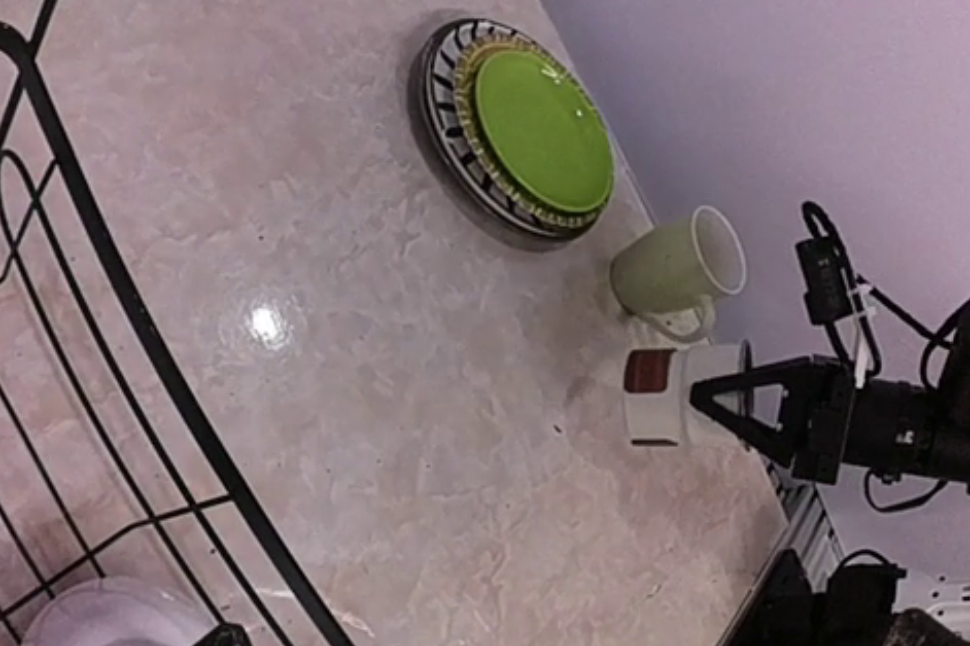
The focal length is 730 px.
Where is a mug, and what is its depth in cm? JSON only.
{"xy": [684, 264], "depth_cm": 59.8}
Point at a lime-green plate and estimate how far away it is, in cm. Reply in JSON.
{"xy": [542, 120], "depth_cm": 58.5}
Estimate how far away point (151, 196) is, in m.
0.37
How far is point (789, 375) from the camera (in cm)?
42.5
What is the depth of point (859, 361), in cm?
40.6
